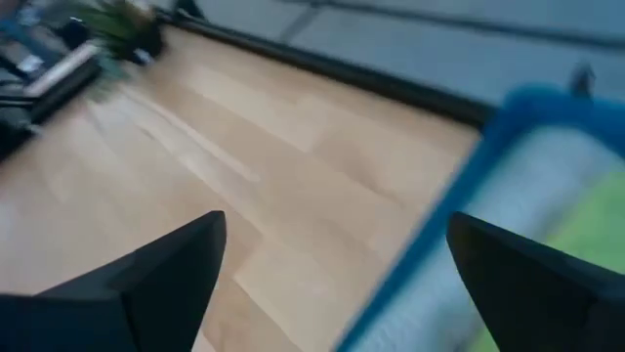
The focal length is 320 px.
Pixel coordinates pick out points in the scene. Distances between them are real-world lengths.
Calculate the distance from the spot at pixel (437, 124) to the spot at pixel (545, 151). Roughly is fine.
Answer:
It's about 10 cm.
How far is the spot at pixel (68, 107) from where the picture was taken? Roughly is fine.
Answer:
59 cm.
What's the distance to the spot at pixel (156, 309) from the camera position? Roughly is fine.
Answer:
That's 7 cm.
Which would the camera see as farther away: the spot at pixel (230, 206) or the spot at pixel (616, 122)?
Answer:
The spot at pixel (230, 206) is more distant.
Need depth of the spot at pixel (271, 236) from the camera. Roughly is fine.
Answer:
The spot at pixel (271, 236) sits about 29 cm away.
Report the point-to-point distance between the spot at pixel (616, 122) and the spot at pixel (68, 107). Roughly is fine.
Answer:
76 cm or so.
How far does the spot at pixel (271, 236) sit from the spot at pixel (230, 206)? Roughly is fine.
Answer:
I'd say 6 cm.
